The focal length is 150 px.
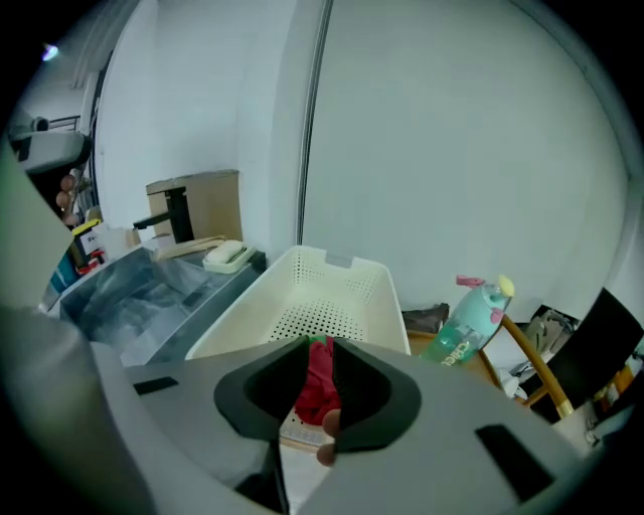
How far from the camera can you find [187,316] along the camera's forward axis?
176 mm

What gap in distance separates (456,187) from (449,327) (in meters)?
0.487

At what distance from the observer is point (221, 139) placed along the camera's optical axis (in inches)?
12.28

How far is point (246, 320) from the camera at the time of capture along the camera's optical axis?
225 mm

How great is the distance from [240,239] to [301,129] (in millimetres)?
412

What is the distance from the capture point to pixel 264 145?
287 mm

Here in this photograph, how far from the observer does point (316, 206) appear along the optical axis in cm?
53.6

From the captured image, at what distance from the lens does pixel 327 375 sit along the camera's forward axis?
0.211 meters

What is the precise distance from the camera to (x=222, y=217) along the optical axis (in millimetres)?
377

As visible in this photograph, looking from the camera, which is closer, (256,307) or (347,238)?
(256,307)

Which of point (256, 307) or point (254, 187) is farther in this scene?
point (254, 187)

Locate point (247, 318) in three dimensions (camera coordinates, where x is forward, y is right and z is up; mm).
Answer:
(227, -126, -96)

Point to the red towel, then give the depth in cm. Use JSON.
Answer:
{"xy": [318, 387], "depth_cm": 19.3}

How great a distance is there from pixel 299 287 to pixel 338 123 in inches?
21.20

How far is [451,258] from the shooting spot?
1.700 feet

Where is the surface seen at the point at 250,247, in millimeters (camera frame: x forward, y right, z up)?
(358, -183, 31)

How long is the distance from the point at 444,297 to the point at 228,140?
40.28 inches

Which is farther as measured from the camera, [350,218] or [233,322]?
[350,218]
